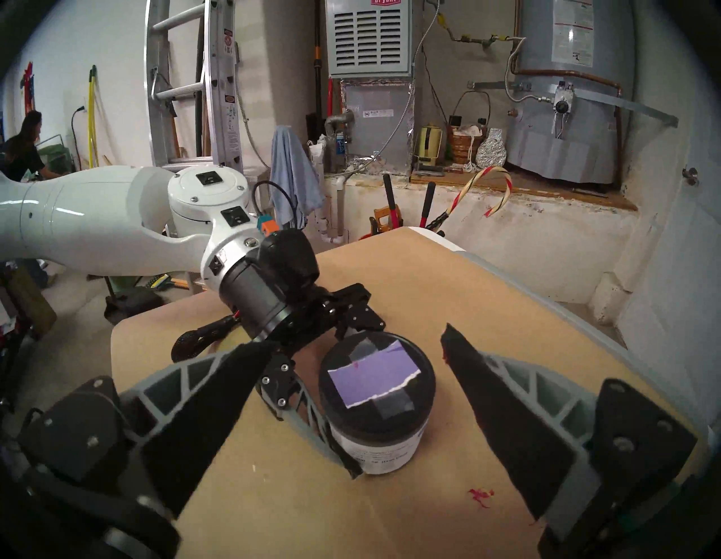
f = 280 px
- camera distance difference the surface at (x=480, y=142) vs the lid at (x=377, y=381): 1.22m
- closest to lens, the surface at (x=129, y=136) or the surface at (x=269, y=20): The surface at (x=269, y=20)
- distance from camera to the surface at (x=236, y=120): 1.02m
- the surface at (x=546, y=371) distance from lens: 0.07m
